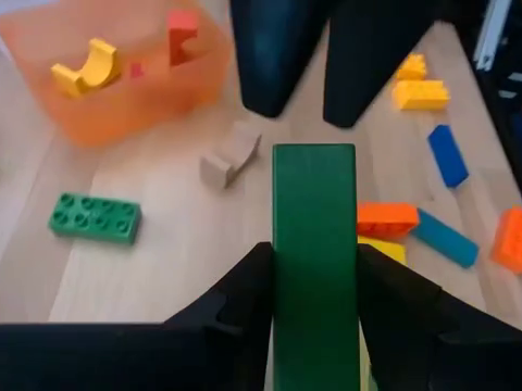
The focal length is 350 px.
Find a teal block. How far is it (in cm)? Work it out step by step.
Pixel: (446, 240)
Edges: (437, 250), (451, 228)
Size in pixels = √((451 - 437)² + (250 - 228)²) = 26 px
Real size ≈ 2.7 cm
Depth = focal length × real size / size in pixels = 350 × 2.7 / 26 = 36.3 cm
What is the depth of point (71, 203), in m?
0.286
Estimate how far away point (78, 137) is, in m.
0.324
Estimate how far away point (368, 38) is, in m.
0.109
